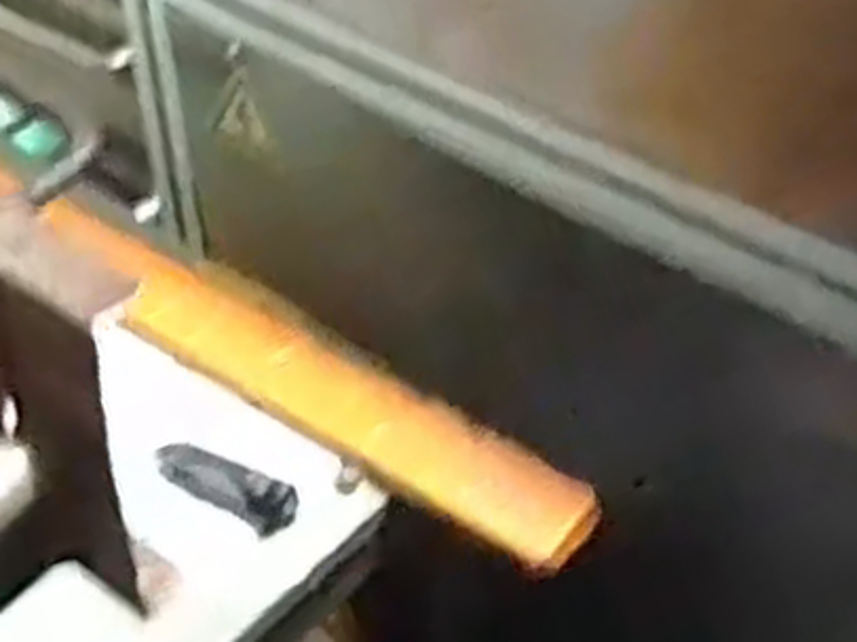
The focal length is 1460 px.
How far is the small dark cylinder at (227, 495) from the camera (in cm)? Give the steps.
Edge pixels: (155, 456), (295, 518)
Physical size ≈ 5.1 cm
Size in the image = √((295 − 155)² + (518 − 456)²) = 153 px
Depth = focal length × physical size / size in the image = 1460 × 5.1 / 153 = 48.7 cm
